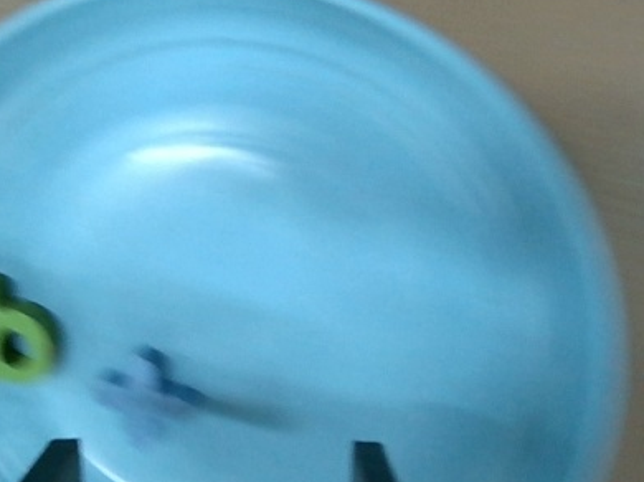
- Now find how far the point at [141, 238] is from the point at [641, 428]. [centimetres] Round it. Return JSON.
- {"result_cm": 15}
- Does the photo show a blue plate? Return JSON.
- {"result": true}
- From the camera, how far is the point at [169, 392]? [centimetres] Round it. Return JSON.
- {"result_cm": 19}
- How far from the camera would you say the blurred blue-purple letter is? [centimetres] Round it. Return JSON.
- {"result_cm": 19}
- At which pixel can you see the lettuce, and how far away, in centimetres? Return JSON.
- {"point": null, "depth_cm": null}
